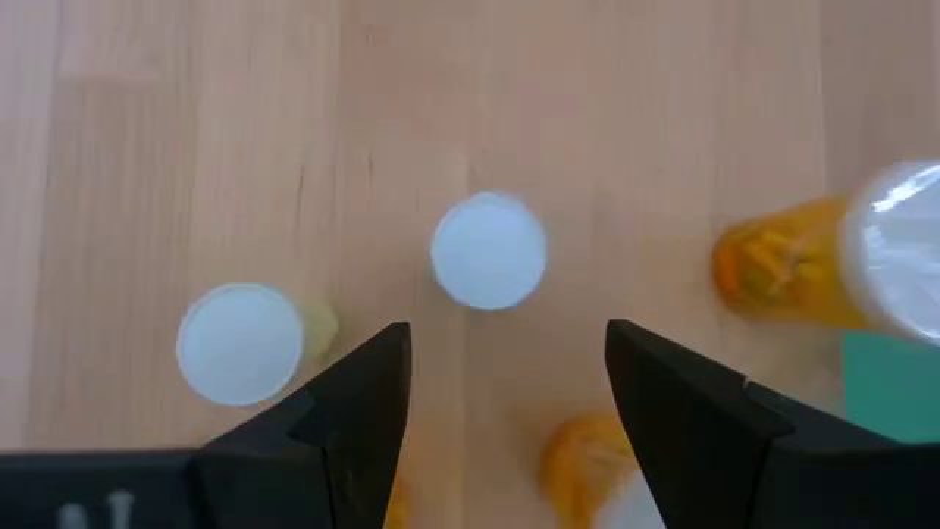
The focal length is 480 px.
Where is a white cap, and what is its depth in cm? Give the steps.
Position in the image: (240, 338)
Edges: (176, 344), (303, 344)
Apparent size = 303 − 176 = 127 px
Actual size ≈ 2.7 cm
Distance from the camera = focal length × actual size / apparent size = 480 × 2.7 / 127 = 10.2 cm
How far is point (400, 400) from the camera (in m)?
0.092
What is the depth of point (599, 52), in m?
0.181
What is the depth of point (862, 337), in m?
0.181
